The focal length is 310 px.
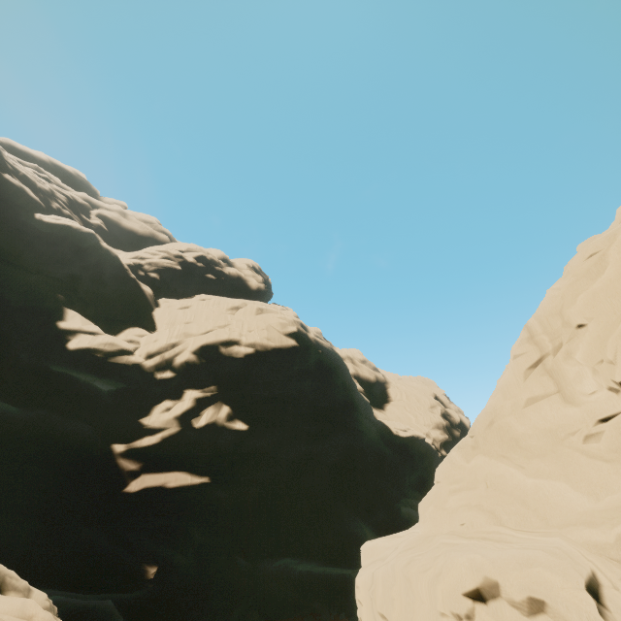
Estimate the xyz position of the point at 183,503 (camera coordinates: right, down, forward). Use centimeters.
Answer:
(-1220, 1855, 2991)

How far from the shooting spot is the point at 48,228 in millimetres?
45125

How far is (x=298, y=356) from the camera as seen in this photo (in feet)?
147

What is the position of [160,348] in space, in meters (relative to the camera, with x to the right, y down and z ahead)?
(-18.15, 4.64, 37.59)

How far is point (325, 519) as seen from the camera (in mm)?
36375

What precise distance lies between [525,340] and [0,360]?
43.0 meters

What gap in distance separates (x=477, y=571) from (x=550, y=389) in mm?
9356

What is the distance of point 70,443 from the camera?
26.0 metres

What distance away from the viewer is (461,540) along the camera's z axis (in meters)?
12.0

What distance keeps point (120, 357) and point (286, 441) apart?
21806 millimetres

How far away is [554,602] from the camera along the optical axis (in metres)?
8.28

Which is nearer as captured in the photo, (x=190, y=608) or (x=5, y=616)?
(x=5, y=616)

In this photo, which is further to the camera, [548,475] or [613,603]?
[548,475]

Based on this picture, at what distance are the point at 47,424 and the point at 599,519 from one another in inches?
1381

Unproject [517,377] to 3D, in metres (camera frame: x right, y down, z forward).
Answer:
(10.88, 3.54, 16.31)

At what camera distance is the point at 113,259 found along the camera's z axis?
4756cm

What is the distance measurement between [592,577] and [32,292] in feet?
162

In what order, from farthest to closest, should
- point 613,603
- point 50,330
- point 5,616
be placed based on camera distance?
point 50,330 → point 613,603 → point 5,616

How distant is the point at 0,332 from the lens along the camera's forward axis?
3077cm

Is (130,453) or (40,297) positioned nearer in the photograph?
(130,453)

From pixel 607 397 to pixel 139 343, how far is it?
42.5 m

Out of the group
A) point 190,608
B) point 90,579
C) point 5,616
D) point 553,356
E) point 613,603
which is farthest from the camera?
point 190,608

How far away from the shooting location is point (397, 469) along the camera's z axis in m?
52.5
